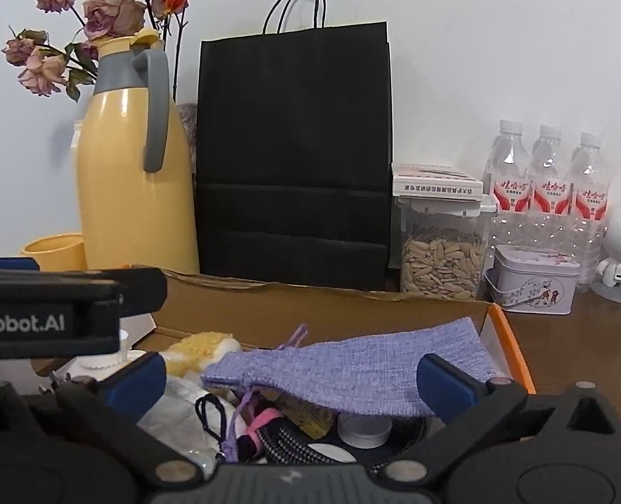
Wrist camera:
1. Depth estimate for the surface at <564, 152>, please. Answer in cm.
~45.4 cm.
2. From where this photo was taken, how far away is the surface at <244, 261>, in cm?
~51.5 cm.
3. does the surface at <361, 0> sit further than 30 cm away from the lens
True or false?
True.
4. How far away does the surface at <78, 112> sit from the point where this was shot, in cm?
~65.1 cm.
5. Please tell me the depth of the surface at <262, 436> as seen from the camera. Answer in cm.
~17.2 cm.
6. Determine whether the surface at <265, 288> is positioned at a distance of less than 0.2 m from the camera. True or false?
False.
